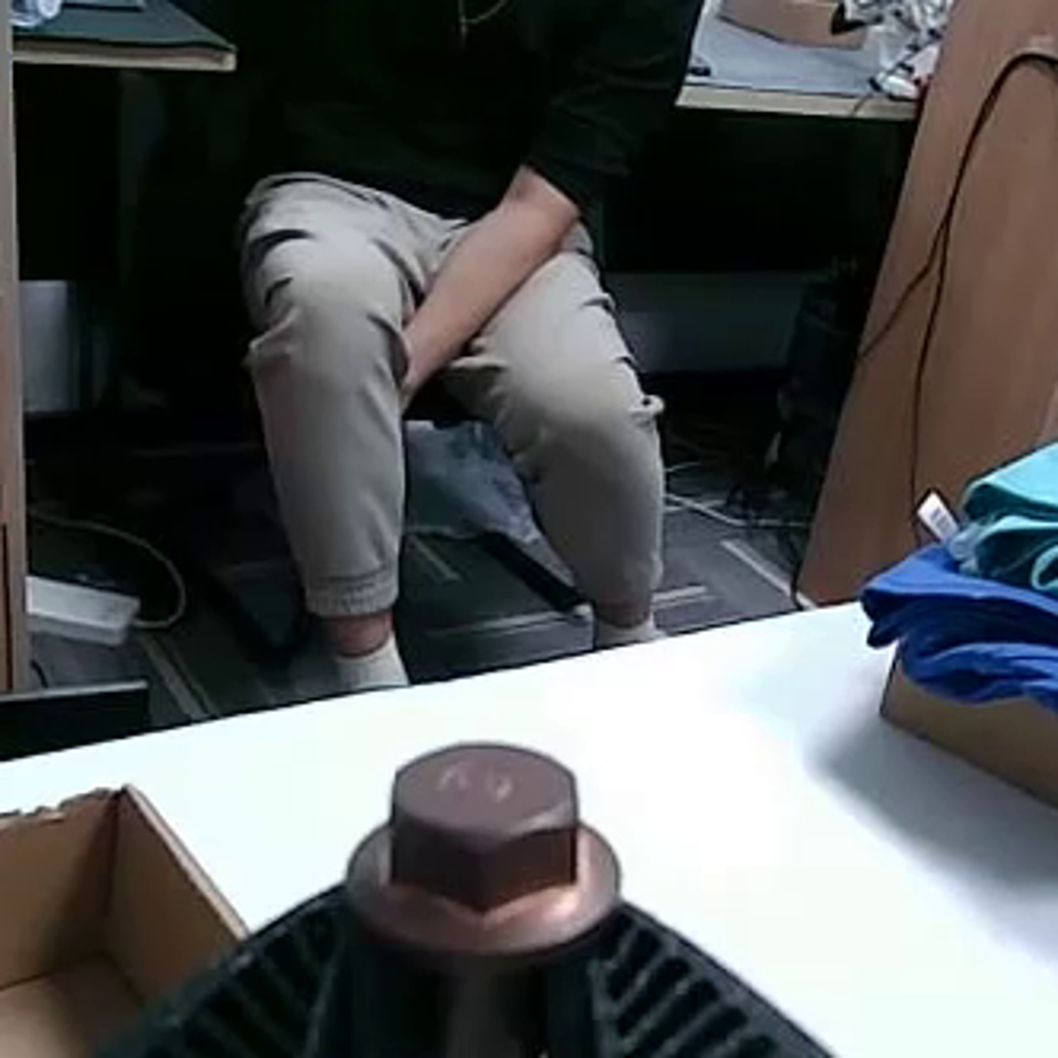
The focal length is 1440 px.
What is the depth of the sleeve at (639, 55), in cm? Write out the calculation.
Real size ≈ 10.0 cm
Endpoints: (593, 26), (679, 81)
Size in pixels = sqrt((679 - 593)^2 + (81 - 26)^2) = 102 px
Distance from the camera = focal length * real size / size in pixels = 1440 * 10.0 / 102 = 141.2 cm
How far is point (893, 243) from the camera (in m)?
1.669
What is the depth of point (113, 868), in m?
0.331
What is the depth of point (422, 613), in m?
1.669
